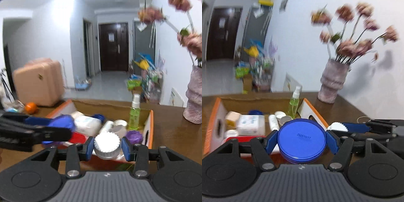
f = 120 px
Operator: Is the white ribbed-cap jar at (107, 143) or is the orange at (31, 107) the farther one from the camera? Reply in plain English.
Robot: For the white ribbed-cap jar at (107, 143) versus the orange at (31, 107), the deeper object is the orange.
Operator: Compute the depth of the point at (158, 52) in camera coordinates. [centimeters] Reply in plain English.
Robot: The picture puts the point at (158, 52) at a depth of 204 cm.
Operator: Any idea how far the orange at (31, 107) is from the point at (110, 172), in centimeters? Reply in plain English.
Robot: A string stretched from the orange at (31, 107) to the point at (110, 172) would measure 60 cm.
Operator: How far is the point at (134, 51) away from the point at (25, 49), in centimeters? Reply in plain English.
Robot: The distance of the point at (134, 51) from the point at (25, 49) is about 323 cm.
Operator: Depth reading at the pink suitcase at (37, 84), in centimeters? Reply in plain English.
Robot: The pink suitcase at (37, 84) appears at a camera distance of 53 cm.
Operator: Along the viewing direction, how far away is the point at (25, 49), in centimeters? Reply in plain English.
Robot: Measured from the camera, the point at (25, 49) is 280 cm away.
